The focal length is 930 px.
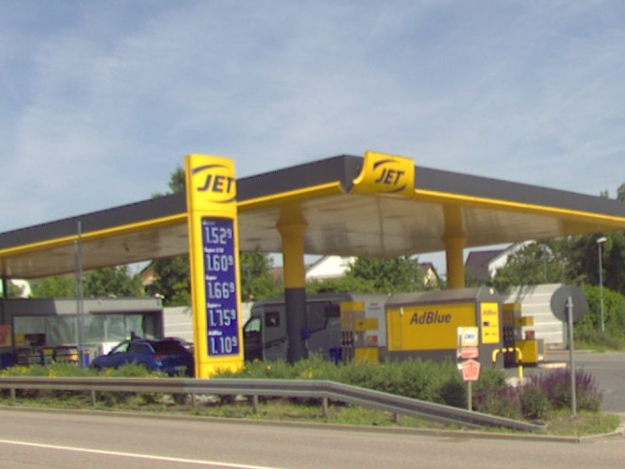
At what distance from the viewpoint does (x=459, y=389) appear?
15.7 metres

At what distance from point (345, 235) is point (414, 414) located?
18518 mm

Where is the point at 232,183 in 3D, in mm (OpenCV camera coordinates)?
(-1997, -1230, 24474)

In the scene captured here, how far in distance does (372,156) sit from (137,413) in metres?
8.54

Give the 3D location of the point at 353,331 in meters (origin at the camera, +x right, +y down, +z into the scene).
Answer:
(1.27, 2.87, 28.29)

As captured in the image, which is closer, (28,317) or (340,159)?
(340,159)

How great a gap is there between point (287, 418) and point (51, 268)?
85.2 feet

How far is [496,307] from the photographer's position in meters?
25.2

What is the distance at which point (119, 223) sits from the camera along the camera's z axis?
102 ft

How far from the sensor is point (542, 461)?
1114 centimetres

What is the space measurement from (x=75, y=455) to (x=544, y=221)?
21.7 meters

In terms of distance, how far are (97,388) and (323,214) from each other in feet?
28.7

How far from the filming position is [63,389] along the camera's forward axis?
77.0ft

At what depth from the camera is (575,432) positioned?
13.4 meters

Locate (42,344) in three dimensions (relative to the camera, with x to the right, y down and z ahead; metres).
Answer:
(-13.08, 5.30, 46.49)

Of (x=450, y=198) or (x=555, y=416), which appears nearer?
(x=555, y=416)

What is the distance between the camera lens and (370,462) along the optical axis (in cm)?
1160

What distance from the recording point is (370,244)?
37.1 metres

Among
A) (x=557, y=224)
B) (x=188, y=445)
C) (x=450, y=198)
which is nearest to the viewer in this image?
(x=188, y=445)

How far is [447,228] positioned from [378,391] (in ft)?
50.5

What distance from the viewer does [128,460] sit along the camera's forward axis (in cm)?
1297

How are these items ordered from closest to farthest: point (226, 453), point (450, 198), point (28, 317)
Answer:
point (226, 453) < point (450, 198) < point (28, 317)
